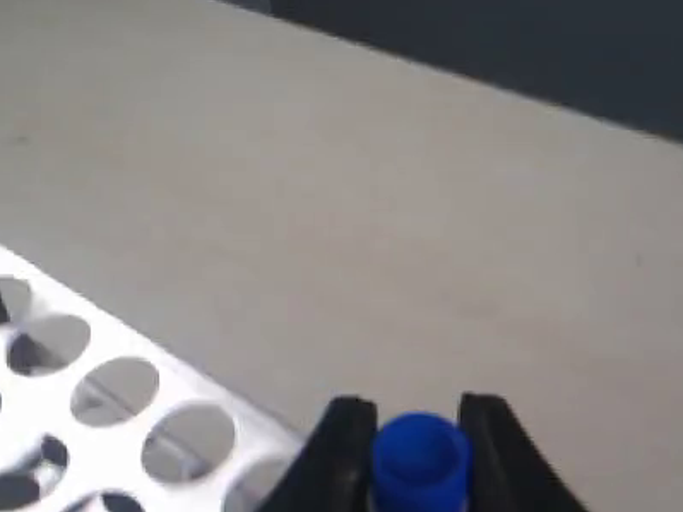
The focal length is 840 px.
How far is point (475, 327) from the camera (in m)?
0.348
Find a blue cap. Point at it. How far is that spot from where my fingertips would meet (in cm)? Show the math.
Where the fingertips would meet: pixel (418, 457), depth ~ 12.0 cm
Blue cap: pixel (418, 454), depth ~ 9.8 cm
Ahead = object depth - fingertip depth = 9.8 - 12.0 = -2.2 cm
Right of the fingertips ~ 0.0 cm
Down from the fingertips ~ -0.6 cm
Straight-line distance = sqrt(ahead**2 + right**2 + down**2) = sqrt((-2.2)**2 + 0.0**2 + (-0.6)**2) = 2.3 cm
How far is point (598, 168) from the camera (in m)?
0.441
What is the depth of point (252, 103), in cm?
50.0
